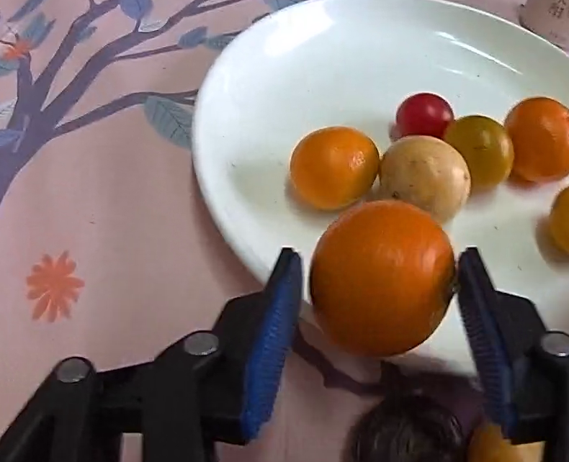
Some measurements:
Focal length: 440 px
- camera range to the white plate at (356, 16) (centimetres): 26.3
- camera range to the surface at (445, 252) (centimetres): 11.4
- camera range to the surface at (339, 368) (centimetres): 17.0
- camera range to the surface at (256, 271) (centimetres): 15.3
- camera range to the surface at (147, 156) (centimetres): 22.3
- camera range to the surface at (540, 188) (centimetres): 21.1
